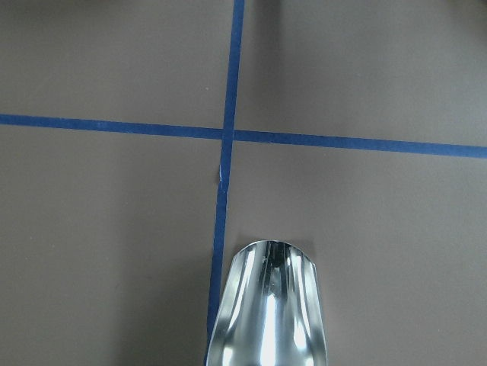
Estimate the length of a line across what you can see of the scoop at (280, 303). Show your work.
True span: about 8.6 cm
Endpoints: (221, 303), (319, 303)
Apparent span = 319 - 221 = 98 px
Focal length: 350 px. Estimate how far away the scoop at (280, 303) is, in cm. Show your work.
Distance from the camera = focal length * true span / apparent span = 350 * 8.6 / 98 = 30.7 cm
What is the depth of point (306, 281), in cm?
30.5
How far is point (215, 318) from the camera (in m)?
0.324
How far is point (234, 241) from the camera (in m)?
0.325
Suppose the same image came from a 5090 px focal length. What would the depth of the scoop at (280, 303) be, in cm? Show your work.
Distance from the camera = focal length * true span / apparent span = 5090 * 8.6 / 98 = 446.7 cm
